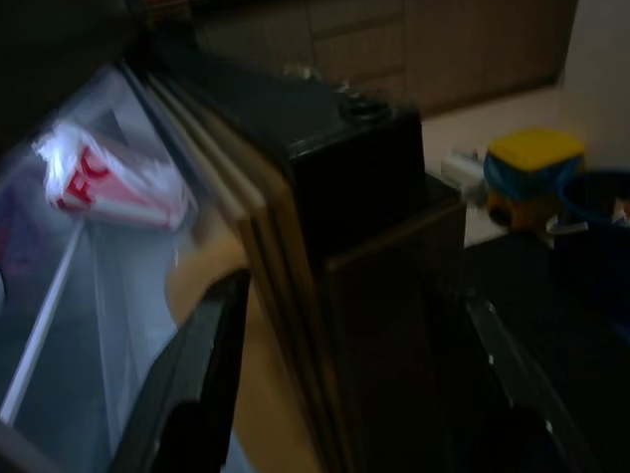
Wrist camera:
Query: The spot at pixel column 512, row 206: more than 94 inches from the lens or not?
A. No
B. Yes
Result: A. No
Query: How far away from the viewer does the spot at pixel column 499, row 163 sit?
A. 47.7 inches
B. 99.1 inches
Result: A. 47.7 inches
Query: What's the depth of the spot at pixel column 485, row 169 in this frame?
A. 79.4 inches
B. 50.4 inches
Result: B. 50.4 inches
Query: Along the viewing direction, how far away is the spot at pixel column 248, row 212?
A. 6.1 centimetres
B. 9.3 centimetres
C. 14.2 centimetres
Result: B. 9.3 centimetres
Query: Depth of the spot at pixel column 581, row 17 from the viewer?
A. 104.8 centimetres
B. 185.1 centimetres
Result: A. 104.8 centimetres
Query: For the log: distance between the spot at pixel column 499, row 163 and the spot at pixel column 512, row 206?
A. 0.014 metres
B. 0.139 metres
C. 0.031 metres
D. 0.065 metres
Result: B. 0.139 metres
